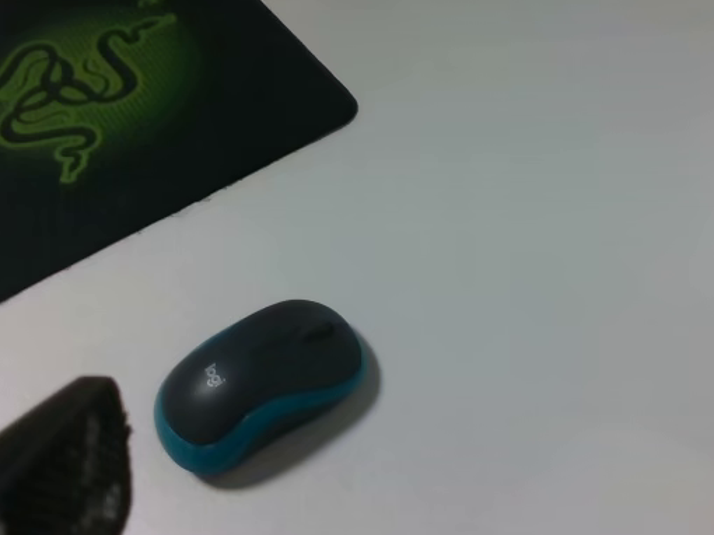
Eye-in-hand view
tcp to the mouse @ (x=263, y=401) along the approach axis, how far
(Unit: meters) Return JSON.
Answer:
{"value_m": 0.21}
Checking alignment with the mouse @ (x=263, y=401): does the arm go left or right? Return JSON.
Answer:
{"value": "left"}
